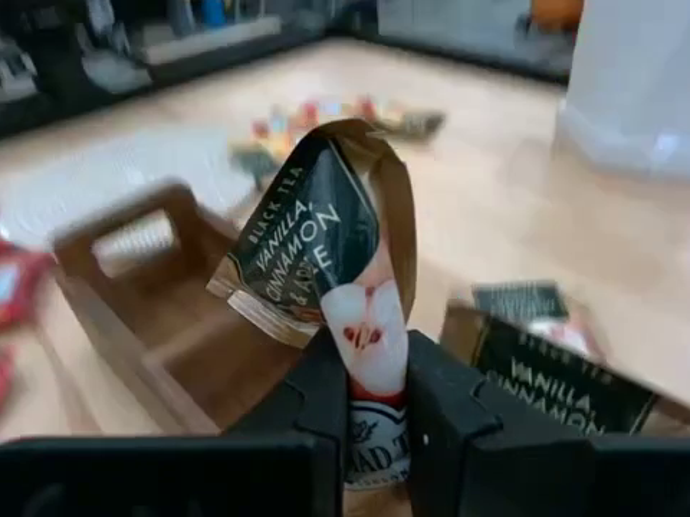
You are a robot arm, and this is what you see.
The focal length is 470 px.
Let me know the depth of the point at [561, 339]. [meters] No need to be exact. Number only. 0.22
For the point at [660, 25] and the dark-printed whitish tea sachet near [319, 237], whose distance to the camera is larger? point at [660, 25]
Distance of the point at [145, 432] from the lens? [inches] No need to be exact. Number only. 8
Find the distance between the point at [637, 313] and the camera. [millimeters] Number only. 242
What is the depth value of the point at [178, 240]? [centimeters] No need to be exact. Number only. 25
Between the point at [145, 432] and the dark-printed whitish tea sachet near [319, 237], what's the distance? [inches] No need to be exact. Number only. 6
